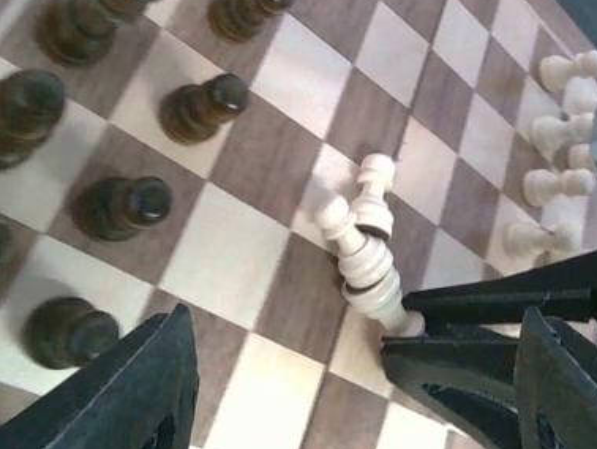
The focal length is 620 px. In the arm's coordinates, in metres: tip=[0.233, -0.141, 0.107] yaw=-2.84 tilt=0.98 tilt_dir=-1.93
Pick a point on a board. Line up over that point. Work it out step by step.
Board: at (406, 49)
Going straight down, the gripper lands at: (150, 331)
Offset right in the image ≈ 0.087 m
Offset up in the image ≈ 0.098 m
Image right, in the arm's axes = (cos(yaw), sin(yaw)) = (cos(-2.84), sin(-2.84)) = (-0.955, -0.297)
Image up, in the arm's axes = (-sin(yaw), cos(yaw)) = (0.297, -0.955)
Move = offset right × image right + offset up × image up = 0.087 × (-0.955, -0.297) + 0.098 × (0.297, -0.955) = (-0.054, -0.119) m
New position = tip + move = (0.233, -0.141) + (-0.054, -0.119) = (0.179, -0.260) m
Length of the move = √((-0.054)² + (-0.119)²) = 0.131 m
Lined up to begin with (within 0.02 m)? 0.131 ≥ 0.02, so no
